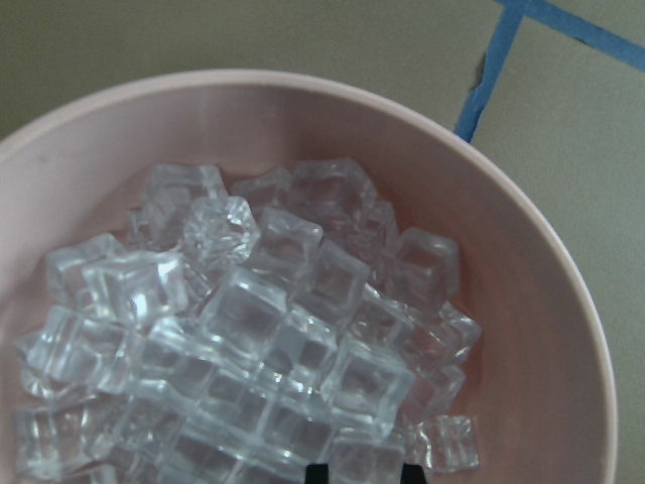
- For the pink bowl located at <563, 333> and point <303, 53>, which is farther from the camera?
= point <303, 53>
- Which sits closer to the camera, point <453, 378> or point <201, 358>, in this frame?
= point <201, 358>
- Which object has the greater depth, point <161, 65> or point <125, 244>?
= point <161, 65>
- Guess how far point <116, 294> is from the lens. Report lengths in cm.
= 15.3
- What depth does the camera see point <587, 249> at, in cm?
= 22.5
